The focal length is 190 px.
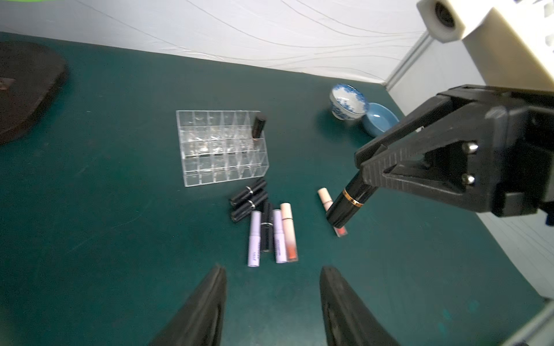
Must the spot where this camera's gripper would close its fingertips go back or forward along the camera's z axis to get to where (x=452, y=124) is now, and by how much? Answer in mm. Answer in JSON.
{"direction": "forward", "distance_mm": 23}

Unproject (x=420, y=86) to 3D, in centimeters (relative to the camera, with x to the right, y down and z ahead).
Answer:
(52.8, -27.5, 69.7)

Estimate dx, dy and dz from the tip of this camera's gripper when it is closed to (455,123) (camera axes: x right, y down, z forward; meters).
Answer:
(0.110, -0.075, 0.022)

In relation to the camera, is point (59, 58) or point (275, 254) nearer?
point (275, 254)

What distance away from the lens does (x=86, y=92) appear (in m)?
0.36

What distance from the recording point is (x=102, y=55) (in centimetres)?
41.8

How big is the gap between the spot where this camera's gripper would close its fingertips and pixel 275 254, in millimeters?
241

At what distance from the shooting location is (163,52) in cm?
47.4

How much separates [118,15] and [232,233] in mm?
469

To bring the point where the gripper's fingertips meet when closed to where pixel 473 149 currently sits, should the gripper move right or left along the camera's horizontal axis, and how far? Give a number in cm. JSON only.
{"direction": "right", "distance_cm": 11.6}

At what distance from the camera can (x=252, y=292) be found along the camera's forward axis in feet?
0.94

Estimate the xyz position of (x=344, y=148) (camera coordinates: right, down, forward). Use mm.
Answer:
(183, -47, 504)

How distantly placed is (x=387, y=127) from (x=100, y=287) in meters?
0.70

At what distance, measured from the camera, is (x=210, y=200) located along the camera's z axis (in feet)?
1.09

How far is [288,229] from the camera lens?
0.34 m

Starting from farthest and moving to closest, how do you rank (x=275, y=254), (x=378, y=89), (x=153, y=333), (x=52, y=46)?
(x=378, y=89)
(x=52, y=46)
(x=275, y=254)
(x=153, y=333)

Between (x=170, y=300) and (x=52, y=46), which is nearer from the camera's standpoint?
(x=170, y=300)

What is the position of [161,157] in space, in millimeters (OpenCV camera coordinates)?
(-199, -16, 344)

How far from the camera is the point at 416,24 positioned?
0.63 meters

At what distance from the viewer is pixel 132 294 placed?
244 mm

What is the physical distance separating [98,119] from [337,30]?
62.6 centimetres

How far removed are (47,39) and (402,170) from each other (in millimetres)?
661

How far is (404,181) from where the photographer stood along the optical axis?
0.13 m

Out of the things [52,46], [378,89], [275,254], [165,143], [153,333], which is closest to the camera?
[153,333]

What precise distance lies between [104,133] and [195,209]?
8.02 inches

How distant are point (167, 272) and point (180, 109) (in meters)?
0.29

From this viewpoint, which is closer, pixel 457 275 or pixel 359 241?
pixel 359 241
